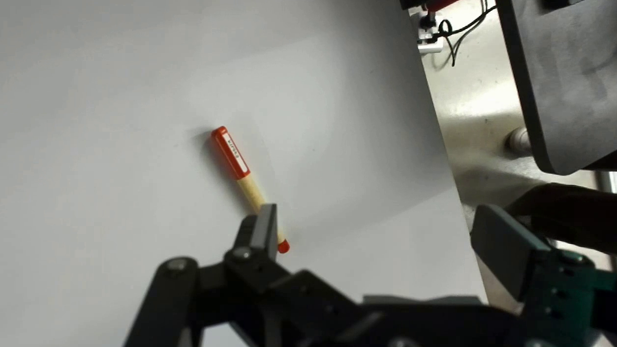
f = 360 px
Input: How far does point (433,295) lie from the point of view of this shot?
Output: 399 millimetres
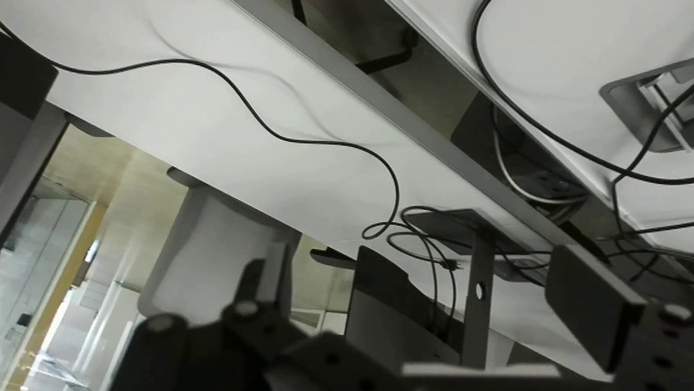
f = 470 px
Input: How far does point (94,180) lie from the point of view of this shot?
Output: 4469 millimetres
